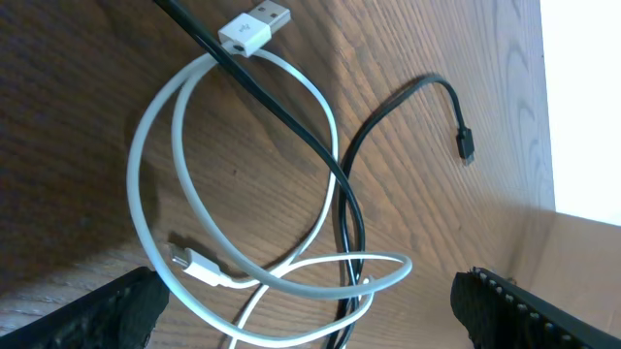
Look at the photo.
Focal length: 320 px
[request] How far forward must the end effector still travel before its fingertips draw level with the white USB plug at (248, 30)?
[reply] 49 mm.
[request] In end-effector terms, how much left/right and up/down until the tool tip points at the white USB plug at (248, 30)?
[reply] Left by 21 mm / up by 69 mm.
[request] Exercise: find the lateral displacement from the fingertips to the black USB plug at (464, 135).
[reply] Right by 136 mm.
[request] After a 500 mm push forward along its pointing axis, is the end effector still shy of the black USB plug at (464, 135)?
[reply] No.
